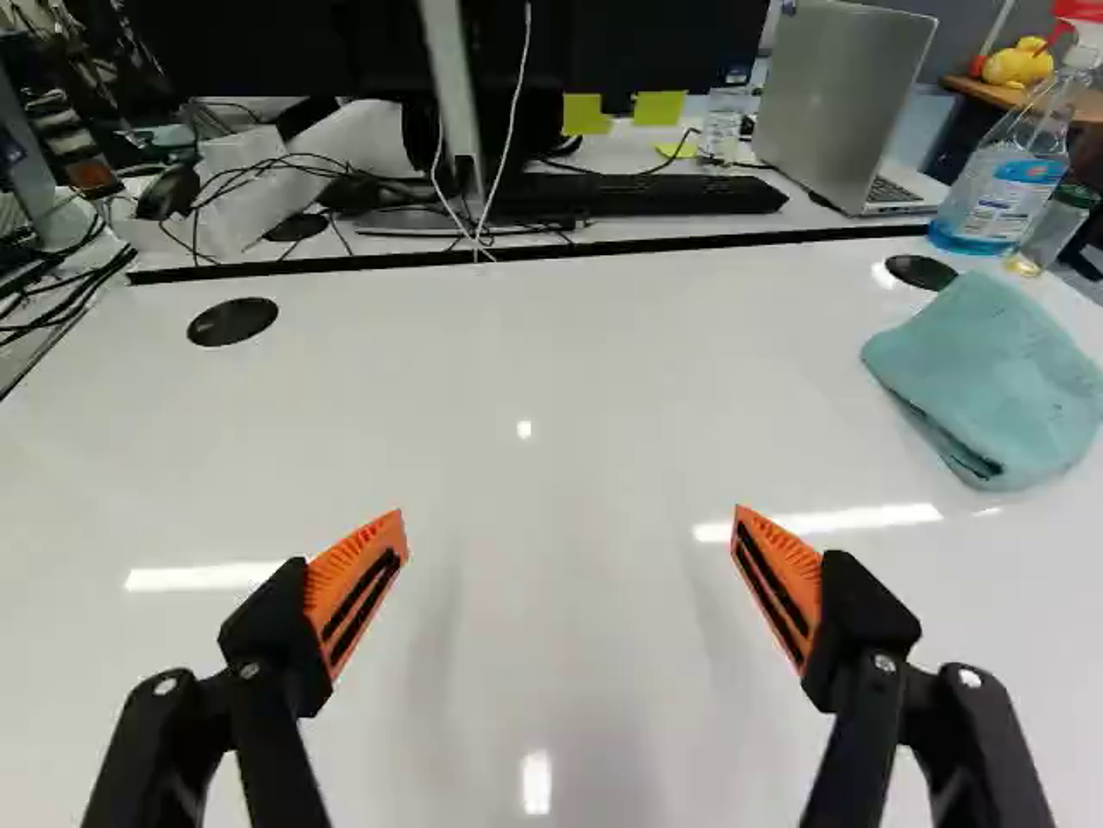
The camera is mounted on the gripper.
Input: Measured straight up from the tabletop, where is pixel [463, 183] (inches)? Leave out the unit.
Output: 2.3
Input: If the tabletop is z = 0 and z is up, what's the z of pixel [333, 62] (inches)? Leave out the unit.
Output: 7.2
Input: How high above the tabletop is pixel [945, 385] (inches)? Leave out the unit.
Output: 1.3
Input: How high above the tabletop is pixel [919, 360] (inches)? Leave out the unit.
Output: 1.2
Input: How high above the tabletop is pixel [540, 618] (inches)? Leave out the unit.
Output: 0.0
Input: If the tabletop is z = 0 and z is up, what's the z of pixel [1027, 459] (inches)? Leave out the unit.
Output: 1.1
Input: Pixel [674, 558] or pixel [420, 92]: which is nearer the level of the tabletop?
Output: pixel [674, 558]
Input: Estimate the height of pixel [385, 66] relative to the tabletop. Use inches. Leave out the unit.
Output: 7.0
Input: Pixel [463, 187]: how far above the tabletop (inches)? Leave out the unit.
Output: 2.1
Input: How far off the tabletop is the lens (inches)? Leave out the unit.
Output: 10.3
